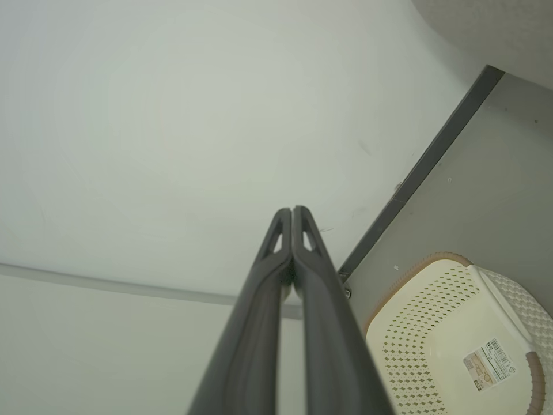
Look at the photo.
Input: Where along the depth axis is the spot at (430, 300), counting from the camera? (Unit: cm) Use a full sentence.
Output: The distance between the lens and the spot at (430, 300) is 50.0 centimetres.
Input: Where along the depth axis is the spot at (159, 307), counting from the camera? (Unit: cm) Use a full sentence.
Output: The distance between the lens and the spot at (159, 307) is 79.8 centimetres.
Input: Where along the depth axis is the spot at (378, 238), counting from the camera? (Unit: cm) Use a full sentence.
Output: The distance between the lens and the spot at (378, 238) is 78.3 centimetres.
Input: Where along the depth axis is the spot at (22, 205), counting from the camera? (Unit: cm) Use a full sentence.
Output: The distance between the lens and the spot at (22, 205) is 62.6 centimetres.
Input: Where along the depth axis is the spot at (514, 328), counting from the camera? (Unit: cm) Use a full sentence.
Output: The distance between the lens and the spot at (514, 328) is 29.2 centimetres.
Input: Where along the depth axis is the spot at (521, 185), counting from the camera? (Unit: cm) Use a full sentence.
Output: The distance between the lens and the spot at (521, 185) is 45.3 centimetres.
